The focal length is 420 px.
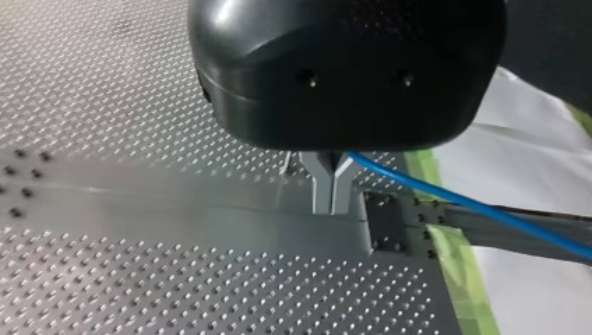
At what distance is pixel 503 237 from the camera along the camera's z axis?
0.617m

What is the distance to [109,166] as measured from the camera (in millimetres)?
545

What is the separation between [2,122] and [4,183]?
0.364 feet

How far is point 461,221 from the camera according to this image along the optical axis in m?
0.621

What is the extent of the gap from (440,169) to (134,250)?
46.7 centimetres

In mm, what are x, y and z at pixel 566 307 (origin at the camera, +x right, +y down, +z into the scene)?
(340, 163, 544)

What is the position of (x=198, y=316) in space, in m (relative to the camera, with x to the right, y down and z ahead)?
(-0.106, 0.140, 0.441)

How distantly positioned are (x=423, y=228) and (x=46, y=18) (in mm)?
712

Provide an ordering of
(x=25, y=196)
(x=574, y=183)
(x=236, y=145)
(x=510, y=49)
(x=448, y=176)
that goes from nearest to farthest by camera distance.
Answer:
(x=25, y=196) → (x=236, y=145) → (x=448, y=176) → (x=574, y=183) → (x=510, y=49)

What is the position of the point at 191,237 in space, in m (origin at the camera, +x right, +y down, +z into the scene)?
(-0.128, 0.068, 0.500)

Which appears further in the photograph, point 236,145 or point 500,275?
point 236,145

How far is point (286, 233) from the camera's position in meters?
0.533

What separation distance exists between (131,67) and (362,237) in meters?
0.459

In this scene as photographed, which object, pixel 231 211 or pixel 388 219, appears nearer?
pixel 231 211

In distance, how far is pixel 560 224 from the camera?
0.662 m

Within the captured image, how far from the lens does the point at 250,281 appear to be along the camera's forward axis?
47.9 cm

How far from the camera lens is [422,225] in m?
0.590

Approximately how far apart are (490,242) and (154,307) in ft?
1.493

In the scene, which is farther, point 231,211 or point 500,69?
point 500,69

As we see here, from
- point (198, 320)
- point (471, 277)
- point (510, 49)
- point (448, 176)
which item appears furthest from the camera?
point (510, 49)

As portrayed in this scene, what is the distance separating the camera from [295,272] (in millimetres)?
496

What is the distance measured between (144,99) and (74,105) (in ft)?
0.310

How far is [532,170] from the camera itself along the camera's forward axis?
74.0 centimetres
